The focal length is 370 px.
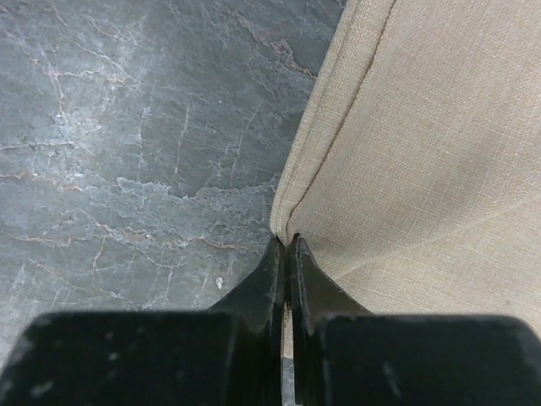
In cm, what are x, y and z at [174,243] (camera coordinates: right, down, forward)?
(-4.0, 1.7, 15.6)

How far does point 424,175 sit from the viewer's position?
5.84 inches

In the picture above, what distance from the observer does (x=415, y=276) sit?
16.6 centimetres

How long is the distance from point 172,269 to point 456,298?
0.133 m

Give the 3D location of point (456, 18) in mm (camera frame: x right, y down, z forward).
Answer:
(70, -69, 132)

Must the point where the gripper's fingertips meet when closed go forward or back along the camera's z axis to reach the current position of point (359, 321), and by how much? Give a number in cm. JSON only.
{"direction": "back", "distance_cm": 11.6}

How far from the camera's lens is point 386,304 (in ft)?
0.559

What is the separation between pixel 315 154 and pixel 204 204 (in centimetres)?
5.0

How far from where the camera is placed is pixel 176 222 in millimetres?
153

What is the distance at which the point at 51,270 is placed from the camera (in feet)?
0.515

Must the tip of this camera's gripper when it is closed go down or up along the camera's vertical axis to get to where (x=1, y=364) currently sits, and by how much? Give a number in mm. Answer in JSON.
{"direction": "down", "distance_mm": 55}

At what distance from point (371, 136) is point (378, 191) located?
0.023m

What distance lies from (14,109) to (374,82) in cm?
13.3

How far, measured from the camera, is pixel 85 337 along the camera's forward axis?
34 millimetres

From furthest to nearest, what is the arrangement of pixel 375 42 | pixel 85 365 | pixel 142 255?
1. pixel 142 255
2. pixel 375 42
3. pixel 85 365

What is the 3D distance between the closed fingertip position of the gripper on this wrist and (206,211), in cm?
3.7

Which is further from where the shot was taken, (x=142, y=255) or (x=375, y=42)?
(x=142, y=255)

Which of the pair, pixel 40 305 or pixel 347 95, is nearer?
pixel 347 95

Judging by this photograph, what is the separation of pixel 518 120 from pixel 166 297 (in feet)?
0.548

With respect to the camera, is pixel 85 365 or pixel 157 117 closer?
pixel 85 365

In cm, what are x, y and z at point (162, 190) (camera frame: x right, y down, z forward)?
(-4.3, -0.5, 14.9)

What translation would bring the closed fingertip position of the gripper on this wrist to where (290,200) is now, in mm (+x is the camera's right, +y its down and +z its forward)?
(0, -18, 0)

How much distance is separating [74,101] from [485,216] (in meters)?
0.173

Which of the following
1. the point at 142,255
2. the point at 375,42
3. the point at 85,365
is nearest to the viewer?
the point at 85,365

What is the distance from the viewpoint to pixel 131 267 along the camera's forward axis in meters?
0.159

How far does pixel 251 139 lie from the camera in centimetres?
14.5

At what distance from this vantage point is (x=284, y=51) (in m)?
0.135
